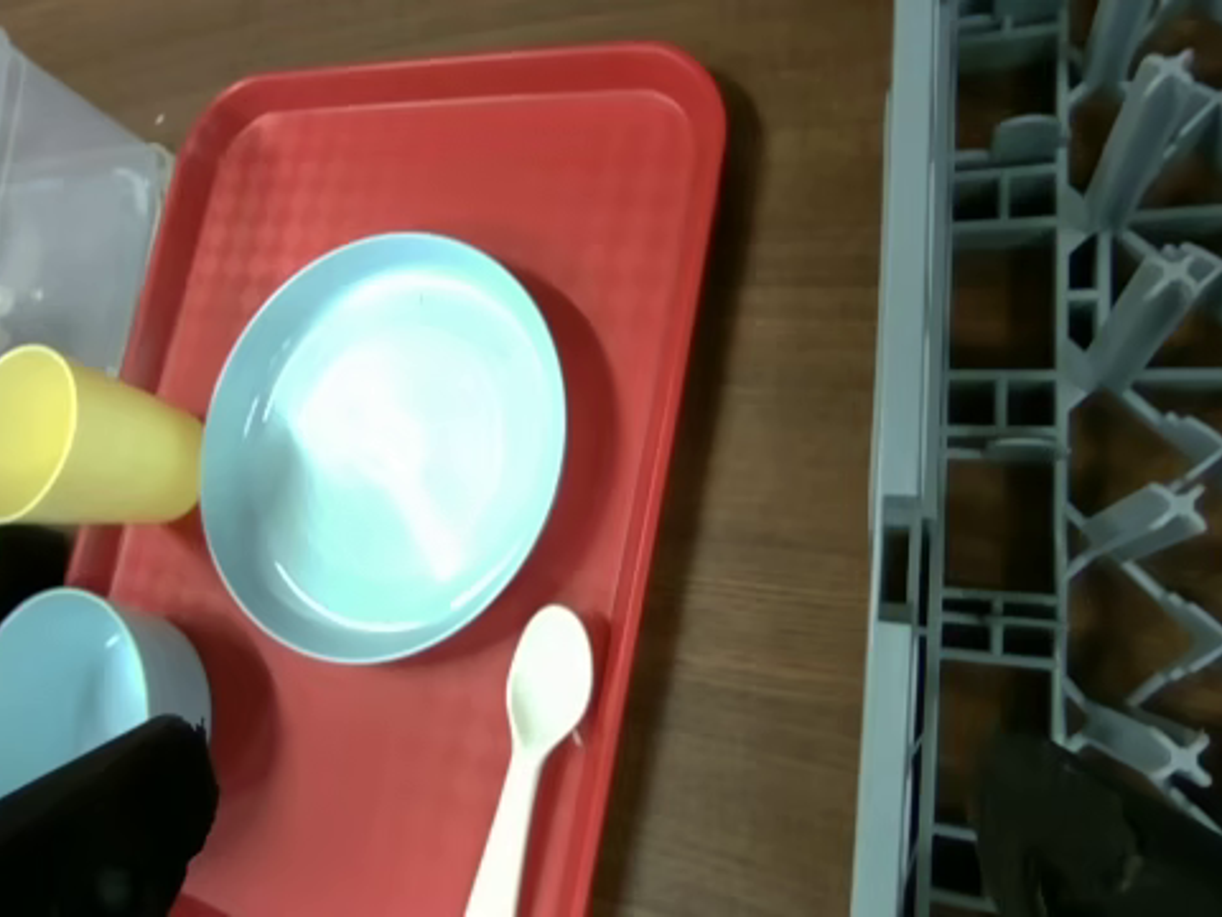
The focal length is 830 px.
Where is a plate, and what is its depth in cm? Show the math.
Location: (385, 408)
Edge pixels: (383, 235), (383, 661)
Span in the image = 661 - 235 = 426 px
Physical span ≈ 18.6 cm
Depth = focal length × physical span / span in the image = 830 × 18.6 / 426 = 36.2 cm
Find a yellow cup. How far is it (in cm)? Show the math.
Location: (75, 449)
Edge pixels: (78, 365), (78, 520)
Span in the image = 520 - 365 = 155 px
Physical span ≈ 6.6 cm
Depth = focal length × physical span / span in the image = 830 × 6.6 / 155 = 35.3 cm
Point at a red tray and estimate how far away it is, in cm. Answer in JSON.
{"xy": [538, 154], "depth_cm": 36.8}
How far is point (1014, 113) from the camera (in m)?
0.290
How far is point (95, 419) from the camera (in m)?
0.338
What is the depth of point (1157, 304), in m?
0.190
